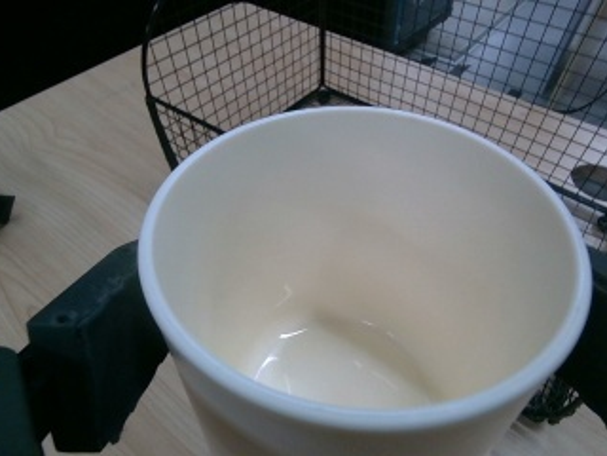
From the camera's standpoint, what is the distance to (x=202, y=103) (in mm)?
460

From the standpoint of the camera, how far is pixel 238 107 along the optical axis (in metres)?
0.454

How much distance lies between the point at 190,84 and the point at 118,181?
16.8 centimetres

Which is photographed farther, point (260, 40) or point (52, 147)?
point (260, 40)

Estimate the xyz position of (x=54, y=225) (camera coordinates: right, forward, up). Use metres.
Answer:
(-0.211, 0.353, 0.002)

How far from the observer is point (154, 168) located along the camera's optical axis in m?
0.393

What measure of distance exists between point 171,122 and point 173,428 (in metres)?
0.284

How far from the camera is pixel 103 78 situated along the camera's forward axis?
1.634 feet

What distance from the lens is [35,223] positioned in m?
0.355

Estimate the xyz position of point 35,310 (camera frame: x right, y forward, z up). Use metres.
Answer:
(-0.194, 0.301, -0.060)

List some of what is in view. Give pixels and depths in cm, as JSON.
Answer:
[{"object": "dark round disc", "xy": [602, 181], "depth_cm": 36.0}]

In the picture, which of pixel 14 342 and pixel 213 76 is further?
pixel 213 76

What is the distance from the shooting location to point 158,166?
1.292 feet

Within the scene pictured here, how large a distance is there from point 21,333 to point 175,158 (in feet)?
0.546

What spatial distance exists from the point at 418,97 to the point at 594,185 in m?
0.194

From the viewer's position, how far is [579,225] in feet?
1.076

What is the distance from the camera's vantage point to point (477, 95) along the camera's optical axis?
45.3cm

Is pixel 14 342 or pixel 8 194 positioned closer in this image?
pixel 14 342
